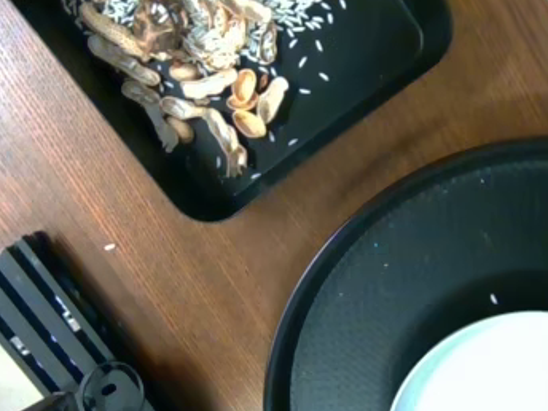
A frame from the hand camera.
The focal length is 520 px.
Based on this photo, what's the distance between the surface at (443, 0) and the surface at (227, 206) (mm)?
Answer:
181 millimetres.
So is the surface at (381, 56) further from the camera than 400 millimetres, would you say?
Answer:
Nope.
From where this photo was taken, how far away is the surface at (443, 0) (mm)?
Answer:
296 millimetres.
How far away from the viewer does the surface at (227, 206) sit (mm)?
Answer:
343 millimetres.
